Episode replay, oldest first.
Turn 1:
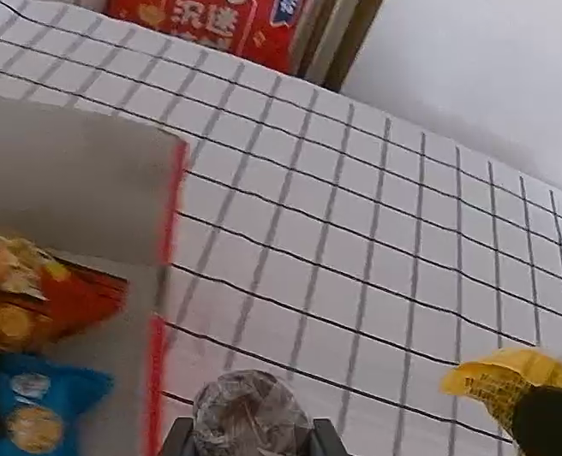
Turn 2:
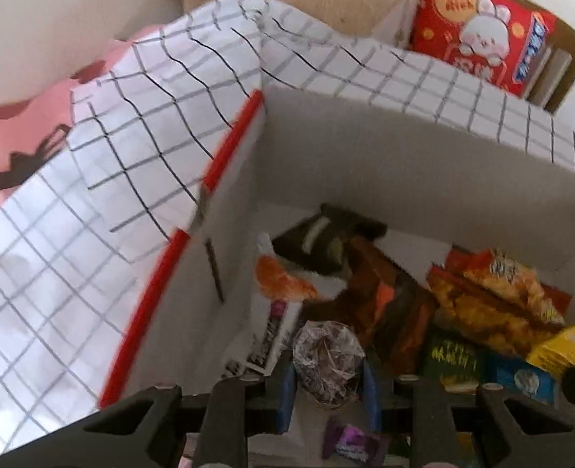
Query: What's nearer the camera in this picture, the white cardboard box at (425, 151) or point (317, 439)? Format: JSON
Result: {"result": "point (317, 439)"}
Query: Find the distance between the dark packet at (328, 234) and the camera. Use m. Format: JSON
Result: {"result_m": 0.253}
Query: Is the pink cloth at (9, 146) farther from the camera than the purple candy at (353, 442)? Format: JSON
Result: {"result": true}
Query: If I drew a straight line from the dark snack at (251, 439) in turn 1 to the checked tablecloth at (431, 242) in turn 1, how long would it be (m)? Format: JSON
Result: {"result_m": 0.415}
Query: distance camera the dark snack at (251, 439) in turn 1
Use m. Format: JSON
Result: {"result_m": 0.129}
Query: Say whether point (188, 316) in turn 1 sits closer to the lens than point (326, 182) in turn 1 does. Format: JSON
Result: {"result": true}
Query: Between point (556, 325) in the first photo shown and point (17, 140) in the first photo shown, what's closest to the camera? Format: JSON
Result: {"result": "point (17, 140) in the first photo shown"}
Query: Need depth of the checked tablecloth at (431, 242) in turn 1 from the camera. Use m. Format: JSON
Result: {"result_m": 0.522}
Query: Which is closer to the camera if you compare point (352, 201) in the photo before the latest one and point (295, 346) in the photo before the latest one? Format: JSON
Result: {"result": "point (295, 346) in the photo before the latest one"}
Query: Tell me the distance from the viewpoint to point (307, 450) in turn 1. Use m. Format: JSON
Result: {"result_m": 0.125}
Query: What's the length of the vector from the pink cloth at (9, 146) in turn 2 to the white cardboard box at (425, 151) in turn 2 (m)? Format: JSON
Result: {"result_m": 0.416}
